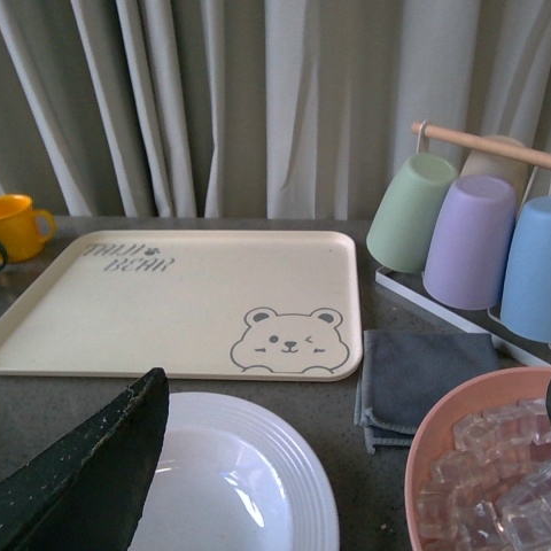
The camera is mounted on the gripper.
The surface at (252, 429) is 3 centimeters above the work surface.
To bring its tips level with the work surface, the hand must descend 23 centimeters.
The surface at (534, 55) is 23 centimeters above the work surface.
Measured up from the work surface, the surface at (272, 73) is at 21 centimeters.
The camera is 30 centimeters above the work surface.
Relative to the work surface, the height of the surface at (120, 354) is 0 centimeters.
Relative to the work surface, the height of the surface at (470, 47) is 24 centimeters.
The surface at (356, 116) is 15 centimeters above the work surface.
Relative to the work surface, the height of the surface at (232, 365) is 0 centimeters.
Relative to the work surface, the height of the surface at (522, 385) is 9 centimeters.
